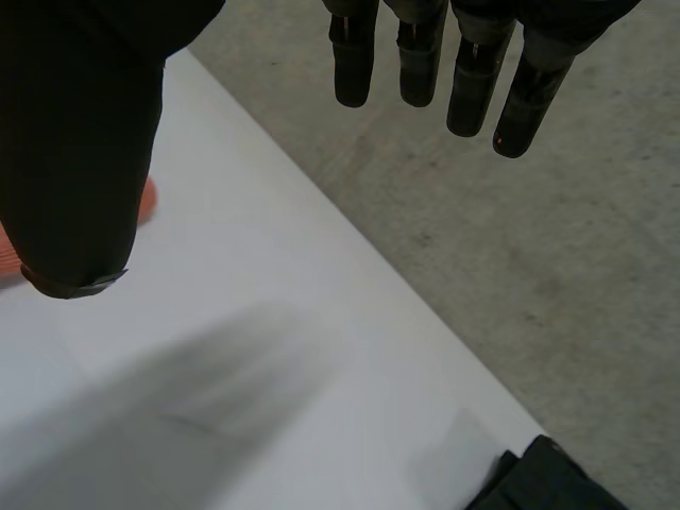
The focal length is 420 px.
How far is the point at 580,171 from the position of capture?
1.948ft

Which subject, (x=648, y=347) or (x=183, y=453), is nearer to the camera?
(x=183, y=453)

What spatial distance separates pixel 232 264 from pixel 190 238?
0.146 feet

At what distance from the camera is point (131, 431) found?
22.8cm

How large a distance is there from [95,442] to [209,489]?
2.63 inches

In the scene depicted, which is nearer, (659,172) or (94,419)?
(94,419)

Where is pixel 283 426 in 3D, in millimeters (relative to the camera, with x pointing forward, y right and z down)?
(301, -38, 126)

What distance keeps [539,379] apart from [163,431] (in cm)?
59.5

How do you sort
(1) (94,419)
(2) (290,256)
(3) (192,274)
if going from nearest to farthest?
(1) (94,419), (3) (192,274), (2) (290,256)

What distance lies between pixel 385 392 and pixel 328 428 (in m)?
0.104

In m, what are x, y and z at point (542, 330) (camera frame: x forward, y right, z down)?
(0.641, 0.317, 0.122)

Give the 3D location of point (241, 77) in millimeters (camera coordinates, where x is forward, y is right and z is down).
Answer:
(794, -180, -332)

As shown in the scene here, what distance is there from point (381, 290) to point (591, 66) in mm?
425

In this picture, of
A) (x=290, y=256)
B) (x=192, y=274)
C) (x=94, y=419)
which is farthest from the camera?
(x=290, y=256)

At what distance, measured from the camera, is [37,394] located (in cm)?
21.0

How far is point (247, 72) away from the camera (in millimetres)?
789

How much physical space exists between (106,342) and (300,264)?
0.847 feet

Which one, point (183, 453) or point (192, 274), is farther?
point (192, 274)

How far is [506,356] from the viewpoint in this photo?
2.190 feet

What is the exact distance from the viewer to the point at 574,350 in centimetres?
62.7

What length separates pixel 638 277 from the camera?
582mm

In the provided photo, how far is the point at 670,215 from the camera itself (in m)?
0.558

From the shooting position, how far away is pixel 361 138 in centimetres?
71.6
